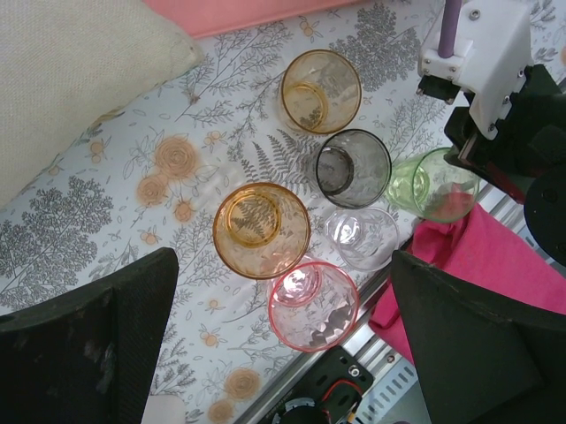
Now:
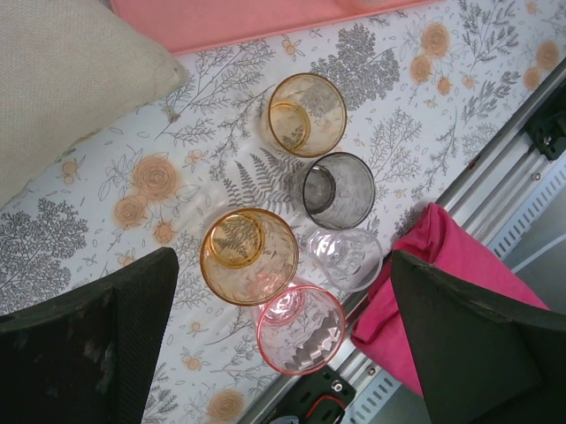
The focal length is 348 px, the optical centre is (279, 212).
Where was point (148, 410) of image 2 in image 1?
[167, 383]
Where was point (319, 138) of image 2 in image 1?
[336, 117]
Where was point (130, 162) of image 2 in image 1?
[152, 143]
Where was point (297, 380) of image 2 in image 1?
[314, 362]
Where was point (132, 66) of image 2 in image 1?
[149, 44]
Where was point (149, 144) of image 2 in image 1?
[170, 125]
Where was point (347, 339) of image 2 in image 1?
[365, 324]
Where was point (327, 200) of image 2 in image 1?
[345, 181]
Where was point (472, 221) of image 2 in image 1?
[501, 207]
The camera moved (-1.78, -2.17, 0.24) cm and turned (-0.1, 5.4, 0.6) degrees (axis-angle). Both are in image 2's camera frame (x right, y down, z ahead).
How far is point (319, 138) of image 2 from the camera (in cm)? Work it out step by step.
In image 1: (336, 117)
Lens distortion: small
Without the rotation = (336, 117) rotated by (0.1, -5.4, -0.6) degrees = (302, 117)
Shift in y = 117 − 138 = -21 px
Pixels from centre = 117 − 212 = -95 px
Depth = (focal length × move down − pixels from centre × move ahead) ÷ shift = (348 × (-2.17) − (-95) × 0.24) ÷ (-21) = (-755.16 − (-22.8)) ÷ (-21) = -732.36 ÷ (-21) = 34.9 cm
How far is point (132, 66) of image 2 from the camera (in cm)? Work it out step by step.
In image 1: (149, 44)
Lens distortion: small
Without the rotation = (149, 44) rotated by (0.1, -5.4, -0.6) degrees = (108, 38)
Shift in y = 38 − 66 = -28 px
Pixels from centre = 38 − 212 = -174 px
Depth = (focal length × move down − pixels from centre × move ahead) ÷ shift = (348 × (-2.17) − (-174) × 0.24) ÷ (-28) = (-755.16 − (-41.76)) ÷ (-28) = -713.4 ÷ (-28) = 25.5 cm
